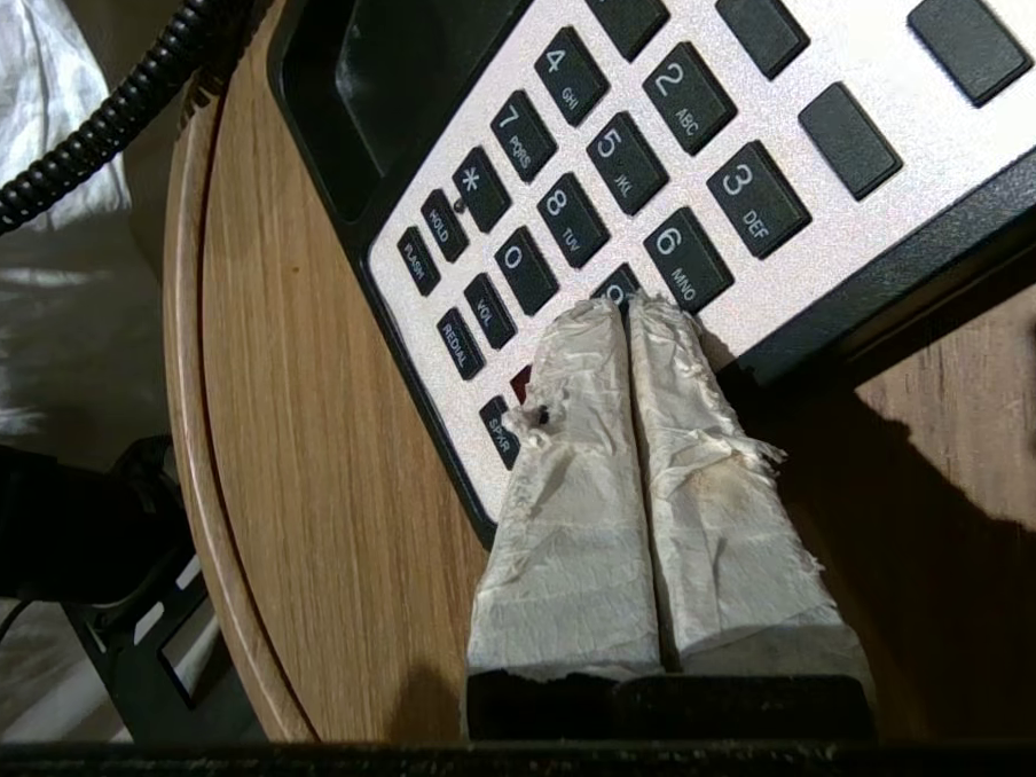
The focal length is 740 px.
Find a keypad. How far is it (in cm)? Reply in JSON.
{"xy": [696, 108], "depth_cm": 11.9}
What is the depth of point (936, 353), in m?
0.132
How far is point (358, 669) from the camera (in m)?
0.243
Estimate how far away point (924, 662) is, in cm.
13.9
